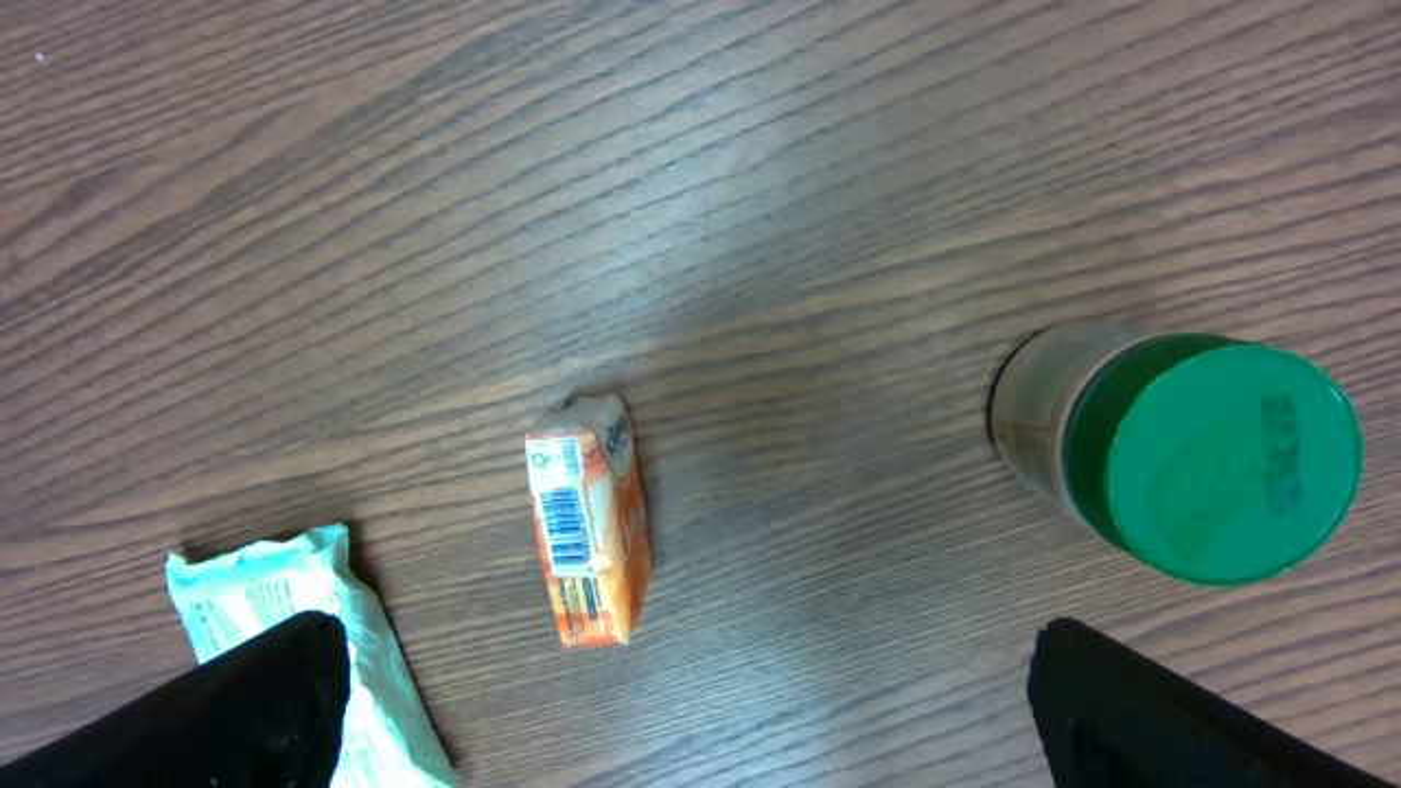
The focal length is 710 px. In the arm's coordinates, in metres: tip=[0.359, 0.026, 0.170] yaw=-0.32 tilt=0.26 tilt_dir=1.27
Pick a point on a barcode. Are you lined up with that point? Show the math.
Barcode: pixel (561, 504)
Going straight down, the gripper lands at: (700, 405)
Offset right in the picture ~ -0.042 m
Offset up in the picture ~ -0.022 m
Picture right, in the arm's axes = (cos(yaw), sin(yaw)) = (cos(-0.32), sin(-0.32)) = (0.949, -0.315)
Picture up, in the arm's axes = (-sin(yaw), cos(yaw)) = (0.315, 0.949)
Move = offset right * picture right + offset up * picture up = -0.042 * (0.949, -0.315) + (-0.022) * (0.315, 0.949) = (-0.047, -0.008) m
Target = tip + move = (0.359, 0.026) + (-0.047, -0.008) = (0.312, 0.018) m
Distance to move = sqrt((-0.047)**2 + (-0.008)**2) = 0.048 m
Lined up (within 0.02 m)? 0.048 >= 0.02, so no
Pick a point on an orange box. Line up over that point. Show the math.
Orange box: pixel (581, 458)
Going straight down, the gripper lands at: (700, 405)
Offset right in the picture ~ -0.036 m
Offset up in the picture ~ -0.008 m
Picture right, in the arm's axes = (cos(yaw), sin(yaw)) = (cos(-0.32), sin(-0.32)) = (0.949, -0.315)
Picture up, in the arm's axes = (-sin(yaw), cos(yaw)) = (0.315, 0.949)
Move = offset right * picture right + offset up * picture up = -0.036 * (0.949, -0.315) + (-0.008) * (0.315, 0.949) = (-0.037, 0.004) m
Target = tip + move = (0.359, 0.026) + (-0.037, 0.004) = (0.322, 0.030) m
Distance to move = sqrt((-0.037)**2 + 0.004**2) = 0.037 m
Lined up before moving (within 0.02 m)? 0.037 >= 0.02, so no
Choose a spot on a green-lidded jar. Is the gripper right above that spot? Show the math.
Green-lidded jar: pixel (1185, 434)
Going straight down, the gripper lands at: (700, 405)
Offset right in the picture ~ 0.125 m
Offset up in the picture ~ 0.010 m, ignoring height (the point only appears below the landing spot because of the viewpoint)
Picture right, in the arm's axes = (cos(yaw), sin(yaw)) = (cos(-0.32), sin(-0.32)) = (0.949, -0.315)
Picture up, in the arm's axes = (-sin(yaw), cos(yaw)) = (0.315, 0.949)
Move = offset right * picture right + offset up * picture up = 0.125 * (0.949, -0.315) + 0.010 * (0.315, 0.949) = (0.122, -0.030) m
Target = tip + move = (0.359, 0.026) + (0.122, -0.030) = (0.481, -0.004) m
Distance to move = sqrt(0.122**2 + (-0.030)**2) = 0.126 m
Lined up (within 0.02 m)? 0.126 >= 0.02, so no
